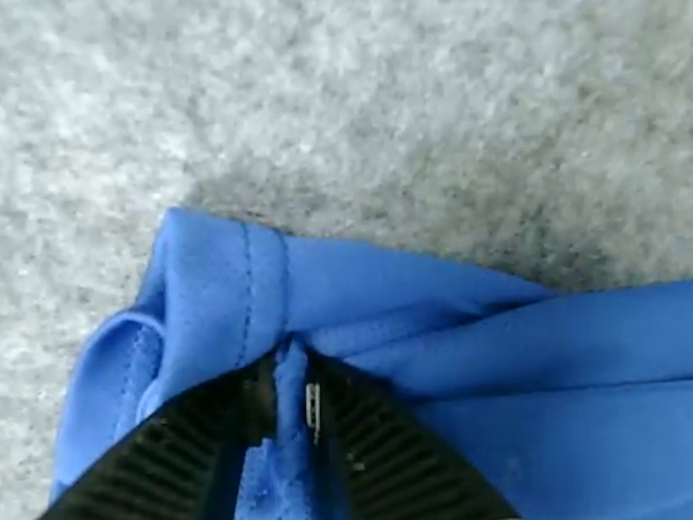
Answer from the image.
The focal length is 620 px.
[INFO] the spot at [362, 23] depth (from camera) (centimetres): 9.3
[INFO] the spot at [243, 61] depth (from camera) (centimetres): 9.4
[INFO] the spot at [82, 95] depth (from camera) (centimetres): 9.5
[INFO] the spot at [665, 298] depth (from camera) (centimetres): 11.4
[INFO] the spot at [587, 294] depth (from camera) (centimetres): 11.3
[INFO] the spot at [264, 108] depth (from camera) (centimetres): 9.7
